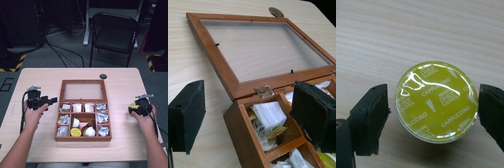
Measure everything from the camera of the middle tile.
Q: Camera-to-lid hinge seen at (263,92) range?
A: Approx. 0.19 m
Q: Is pixel (223,145) or pixel (302,94) the nearer one?
A: Pixel (302,94)
Q: What's the z-distance of pixel (327,10) from the camera?
A: Approx. 0.76 m
